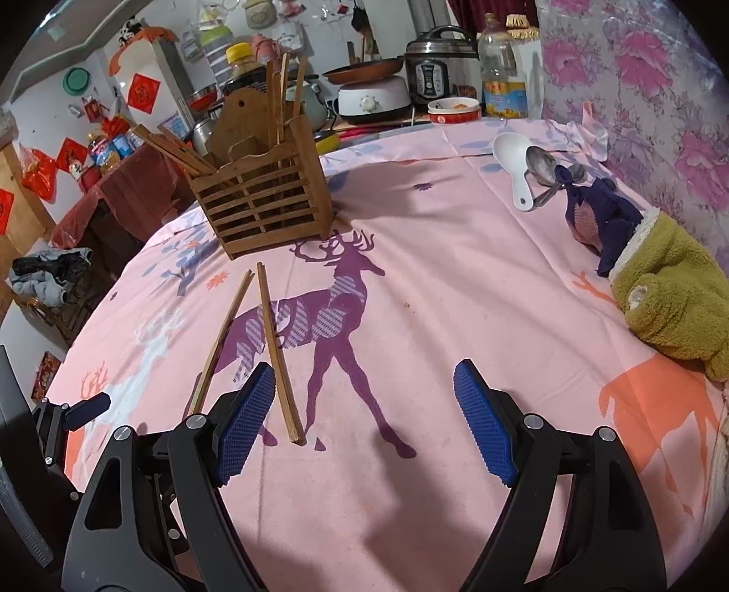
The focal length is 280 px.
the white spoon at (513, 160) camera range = 331 millimetres
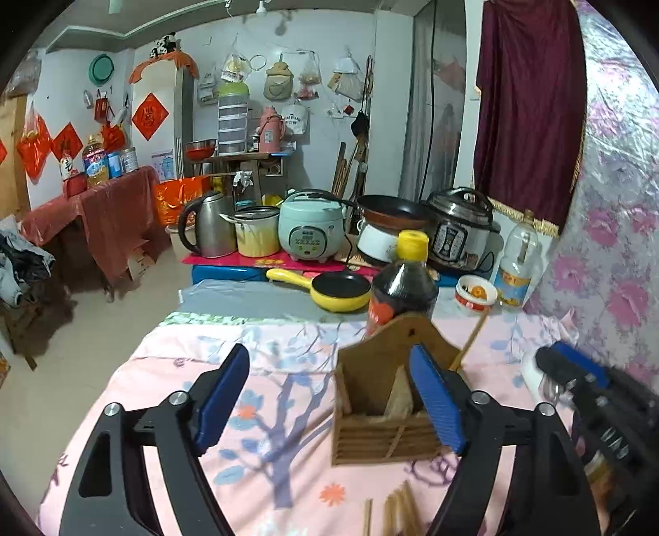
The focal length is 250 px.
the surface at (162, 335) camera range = 444 millimetres
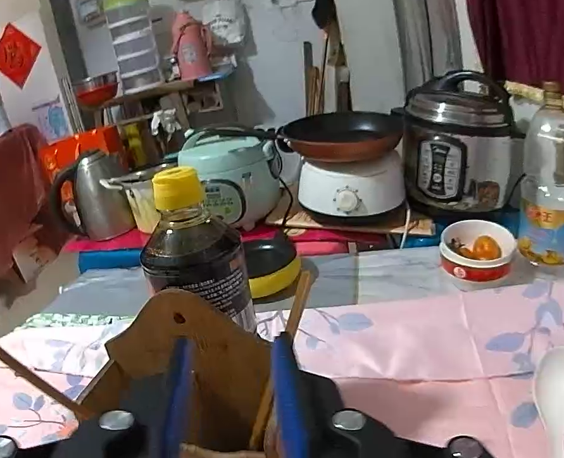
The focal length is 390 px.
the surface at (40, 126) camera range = 2030 millimetres
